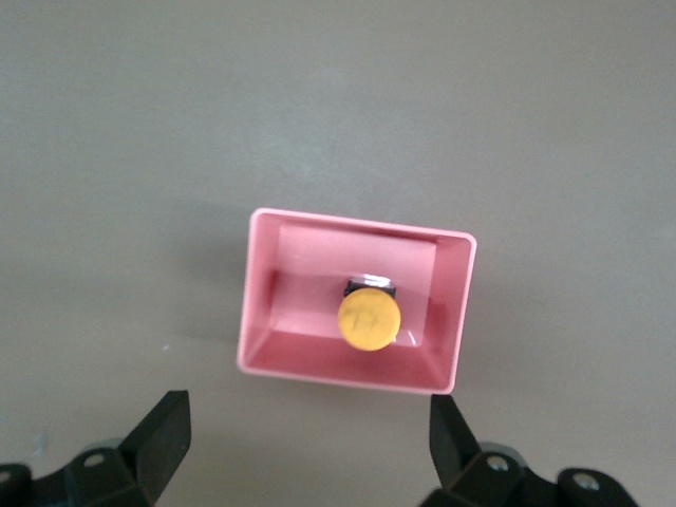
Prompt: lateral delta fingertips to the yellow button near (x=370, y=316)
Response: Right 3.0 cm

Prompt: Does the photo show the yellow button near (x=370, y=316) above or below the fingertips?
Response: Above

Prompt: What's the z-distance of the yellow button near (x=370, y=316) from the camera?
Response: About 25.1 cm

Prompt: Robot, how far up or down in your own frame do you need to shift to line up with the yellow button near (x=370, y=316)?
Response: Up 1.2 cm

